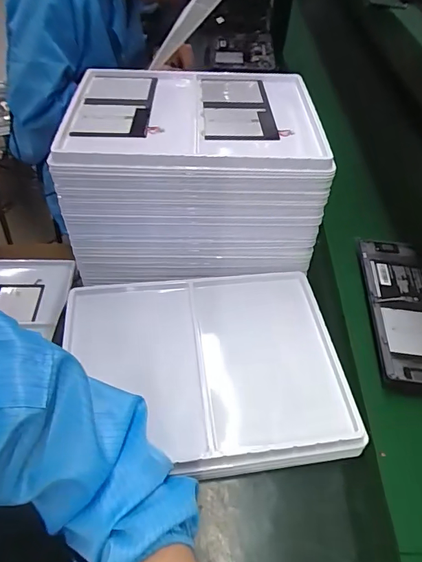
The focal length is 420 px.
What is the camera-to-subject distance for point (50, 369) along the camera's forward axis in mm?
306

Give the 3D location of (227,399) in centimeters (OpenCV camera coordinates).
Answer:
(1.9, 13.2, 46.8)

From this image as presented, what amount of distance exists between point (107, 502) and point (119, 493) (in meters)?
0.01

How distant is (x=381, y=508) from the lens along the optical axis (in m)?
0.42

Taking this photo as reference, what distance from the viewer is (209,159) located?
18.28 inches

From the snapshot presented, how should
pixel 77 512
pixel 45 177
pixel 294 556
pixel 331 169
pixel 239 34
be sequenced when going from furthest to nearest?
1. pixel 239 34
2. pixel 45 177
3. pixel 331 169
4. pixel 294 556
5. pixel 77 512

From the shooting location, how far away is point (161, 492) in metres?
0.33

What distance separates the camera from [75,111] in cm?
52.3

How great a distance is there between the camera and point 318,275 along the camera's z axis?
595 mm

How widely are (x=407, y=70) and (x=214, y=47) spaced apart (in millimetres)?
618

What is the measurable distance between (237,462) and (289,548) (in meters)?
0.09

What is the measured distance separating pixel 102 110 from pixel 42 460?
0.41 metres

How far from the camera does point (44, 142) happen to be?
2.806 ft

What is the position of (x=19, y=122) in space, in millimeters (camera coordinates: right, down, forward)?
(-372, -307, 815)

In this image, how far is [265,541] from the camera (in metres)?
0.40

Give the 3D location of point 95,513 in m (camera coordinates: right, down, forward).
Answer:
(-0.086, 0.173, 0.312)

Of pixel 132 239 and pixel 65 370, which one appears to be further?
pixel 132 239

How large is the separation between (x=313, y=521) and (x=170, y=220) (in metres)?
0.36

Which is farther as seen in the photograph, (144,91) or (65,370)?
(144,91)

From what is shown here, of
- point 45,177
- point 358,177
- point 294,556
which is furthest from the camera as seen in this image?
point 45,177

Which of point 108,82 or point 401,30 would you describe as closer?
point 108,82

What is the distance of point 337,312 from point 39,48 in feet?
2.21

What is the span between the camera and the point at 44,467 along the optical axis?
306mm
